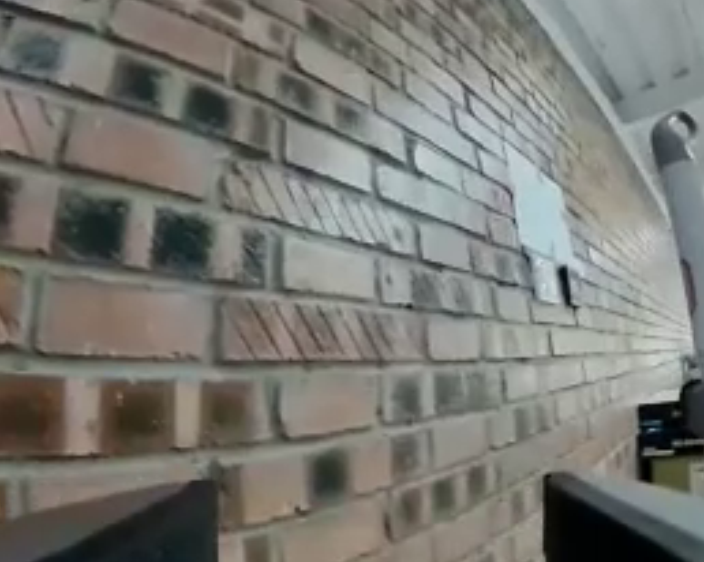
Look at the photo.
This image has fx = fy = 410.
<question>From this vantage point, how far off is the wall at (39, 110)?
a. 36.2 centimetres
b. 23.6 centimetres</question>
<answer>b</answer>
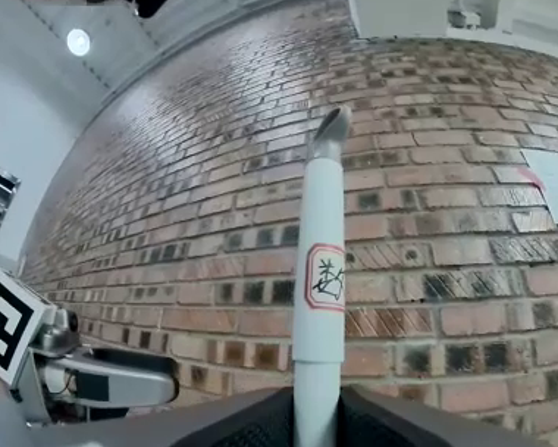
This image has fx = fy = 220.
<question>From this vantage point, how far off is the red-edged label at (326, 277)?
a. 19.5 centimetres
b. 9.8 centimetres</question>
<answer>b</answer>
